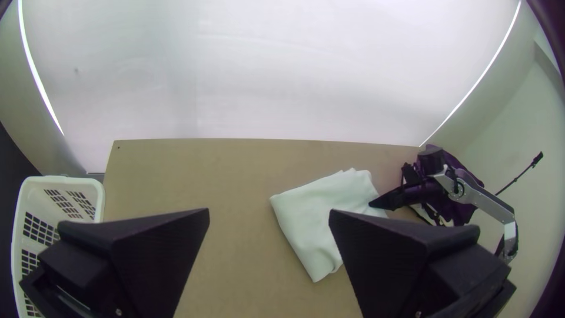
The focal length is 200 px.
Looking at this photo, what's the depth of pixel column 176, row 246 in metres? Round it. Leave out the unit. 0.07
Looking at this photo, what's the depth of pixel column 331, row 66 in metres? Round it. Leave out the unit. 0.57
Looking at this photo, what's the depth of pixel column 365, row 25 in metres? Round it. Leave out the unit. 0.44
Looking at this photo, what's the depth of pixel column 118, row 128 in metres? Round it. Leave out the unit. 0.58
